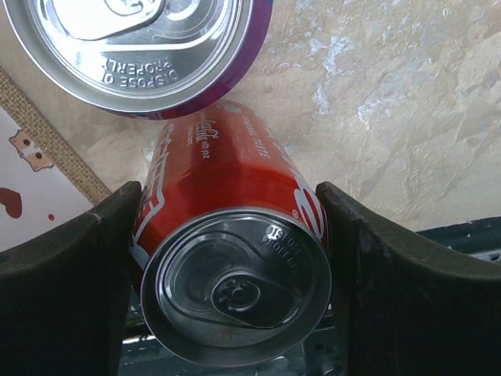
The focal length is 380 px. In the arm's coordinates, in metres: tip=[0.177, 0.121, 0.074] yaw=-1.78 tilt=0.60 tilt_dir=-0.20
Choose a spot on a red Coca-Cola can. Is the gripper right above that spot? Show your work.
Red Coca-Cola can: at (231, 270)
Spot straight below the gripper: (231, 191)
Gap right in the image: about 0.001 m
Gap up in the image: about 0.001 m
Image right, in the arm's axes = (cos(yaw), sin(yaw)) = (cos(-1.78), sin(-1.78)) = (-0.208, -0.978)
Image up, in the arm's axes = (-sin(yaw), cos(yaw)) = (0.978, -0.208)
Move = gap right * image right + gap up * image up = 0.001 * (-0.208, -0.978) + 0.001 * (0.978, -0.208) = (0.001, -0.001) m
Goal = tip + move = (0.177, 0.121) + (0.001, -0.001) = (0.178, 0.120) m
Length of the move = sqrt(0.001^2 + (-0.001)^2) = 0.001 m
Lined up (within 0.02 m)? 0.001 < 0.02, so yes
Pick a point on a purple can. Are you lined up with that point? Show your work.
Purple can: at (142, 12)
Spot straight below the gripper: (231, 191)
Gap right in the image: about -0.018 m
Gap up in the image: about 0.064 m
Image right, in the arm's axes = (cos(yaw), sin(yaw)) = (cos(-1.78), sin(-1.78)) = (-0.208, -0.978)
Image up, in the arm's axes = (-sin(yaw), cos(yaw)) = (0.978, -0.208)
Move = gap right * image right + gap up * image up = -0.018 * (-0.208, -0.978) + 0.064 * (0.978, -0.208) = (0.066, 0.004) m
Goal = tip + move = (0.177, 0.121) + (0.066, 0.004) = (0.243, 0.125) m
Length of the move = sqrt(0.066^2 + 0.004^2) = 0.066 m
Lined up (within 0.02 m)? 0.066 >= 0.02, so no
